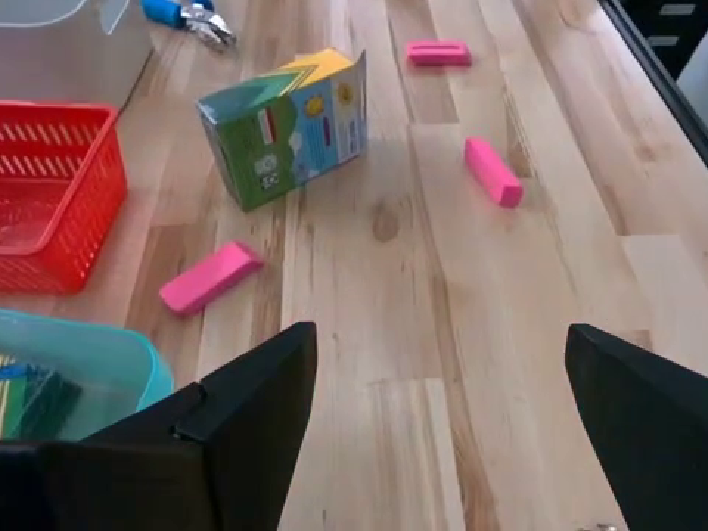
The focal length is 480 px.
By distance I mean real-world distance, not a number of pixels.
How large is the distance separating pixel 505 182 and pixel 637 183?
111 millimetres

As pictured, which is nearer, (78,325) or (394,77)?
(78,325)

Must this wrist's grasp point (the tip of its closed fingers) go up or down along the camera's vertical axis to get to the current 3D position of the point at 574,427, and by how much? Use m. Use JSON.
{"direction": "down", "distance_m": 0.063}

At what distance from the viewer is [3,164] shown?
334mm

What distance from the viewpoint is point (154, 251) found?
0.311 meters

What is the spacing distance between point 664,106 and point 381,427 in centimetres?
35.9

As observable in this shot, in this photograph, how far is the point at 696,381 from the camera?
70 mm

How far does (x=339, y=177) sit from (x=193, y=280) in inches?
4.92

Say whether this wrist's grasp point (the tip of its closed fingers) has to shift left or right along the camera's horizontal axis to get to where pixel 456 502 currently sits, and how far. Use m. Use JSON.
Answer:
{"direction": "right", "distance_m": 0.028}

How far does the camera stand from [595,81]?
0.404m

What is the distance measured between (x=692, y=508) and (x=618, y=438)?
0.060 feet

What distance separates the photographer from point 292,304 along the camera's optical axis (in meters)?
0.284

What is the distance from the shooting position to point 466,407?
0.799 feet

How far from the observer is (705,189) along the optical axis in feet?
1.069

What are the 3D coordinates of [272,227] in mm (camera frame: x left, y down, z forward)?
(53, -25, 319)

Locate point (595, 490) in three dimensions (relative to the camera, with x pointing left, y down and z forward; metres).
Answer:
(-0.115, 0.108, 0.216)

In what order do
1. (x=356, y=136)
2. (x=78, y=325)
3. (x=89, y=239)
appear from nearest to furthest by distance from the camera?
1. (x=78, y=325)
2. (x=89, y=239)
3. (x=356, y=136)

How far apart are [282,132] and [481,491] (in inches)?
9.02

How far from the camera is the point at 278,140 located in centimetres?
30.0

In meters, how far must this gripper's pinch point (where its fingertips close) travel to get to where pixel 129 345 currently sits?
0.164

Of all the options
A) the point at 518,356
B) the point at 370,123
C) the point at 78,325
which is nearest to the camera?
the point at 78,325

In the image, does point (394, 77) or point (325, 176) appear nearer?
point (325, 176)

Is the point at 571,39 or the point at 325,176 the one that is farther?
the point at 571,39

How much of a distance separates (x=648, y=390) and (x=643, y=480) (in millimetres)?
16

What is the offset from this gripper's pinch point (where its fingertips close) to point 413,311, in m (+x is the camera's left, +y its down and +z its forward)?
(-0.015, 0.007, 0.170)

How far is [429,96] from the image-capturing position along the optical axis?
39.6 cm

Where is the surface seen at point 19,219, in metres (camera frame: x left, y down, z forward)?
(0.214, -0.030, 0.326)
